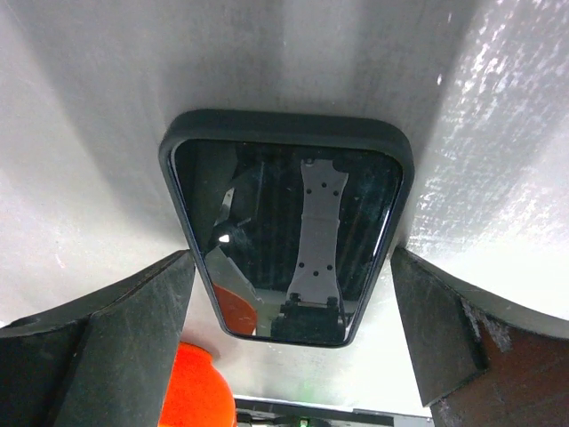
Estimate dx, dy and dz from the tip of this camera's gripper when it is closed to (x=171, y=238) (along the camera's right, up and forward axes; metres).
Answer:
(-0.053, 0.008, 0.004)

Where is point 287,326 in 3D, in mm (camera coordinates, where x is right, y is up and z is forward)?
(-1, -61, 189)

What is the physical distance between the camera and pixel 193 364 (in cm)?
23.9

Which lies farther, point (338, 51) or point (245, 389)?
point (245, 389)

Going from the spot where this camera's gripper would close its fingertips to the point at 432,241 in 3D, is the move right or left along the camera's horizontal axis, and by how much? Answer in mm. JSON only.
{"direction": "right", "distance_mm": 56}

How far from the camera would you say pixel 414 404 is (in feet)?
1.117

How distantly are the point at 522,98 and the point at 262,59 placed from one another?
6.7 cm

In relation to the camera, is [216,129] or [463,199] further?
[463,199]

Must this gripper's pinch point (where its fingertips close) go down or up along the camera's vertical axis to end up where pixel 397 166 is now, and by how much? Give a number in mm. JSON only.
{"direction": "up", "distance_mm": 33}

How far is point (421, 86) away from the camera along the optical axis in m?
0.089

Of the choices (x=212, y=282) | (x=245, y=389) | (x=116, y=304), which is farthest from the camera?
(x=245, y=389)

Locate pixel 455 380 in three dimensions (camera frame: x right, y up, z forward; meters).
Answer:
(0.044, -0.043, 0.090)

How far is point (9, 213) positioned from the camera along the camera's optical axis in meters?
0.150

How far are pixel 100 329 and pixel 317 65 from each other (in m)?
0.082

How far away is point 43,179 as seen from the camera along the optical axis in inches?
5.14

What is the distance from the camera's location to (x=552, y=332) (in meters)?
0.063

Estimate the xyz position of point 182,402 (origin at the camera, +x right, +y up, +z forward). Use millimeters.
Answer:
(-66, -118, 215)

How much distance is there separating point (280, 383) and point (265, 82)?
30.3 centimetres

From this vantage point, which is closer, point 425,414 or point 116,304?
point 116,304

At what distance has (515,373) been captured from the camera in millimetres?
66

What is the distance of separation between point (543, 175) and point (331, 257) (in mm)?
75

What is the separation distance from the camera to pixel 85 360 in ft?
0.241

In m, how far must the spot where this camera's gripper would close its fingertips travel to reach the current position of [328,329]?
0.060

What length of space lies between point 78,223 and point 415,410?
0.367 metres

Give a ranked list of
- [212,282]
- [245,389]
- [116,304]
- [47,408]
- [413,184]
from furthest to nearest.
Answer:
[245,389], [212,282], [413,184], [116,304], [47,408]

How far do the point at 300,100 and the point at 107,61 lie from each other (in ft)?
0.173

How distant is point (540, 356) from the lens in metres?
0.059
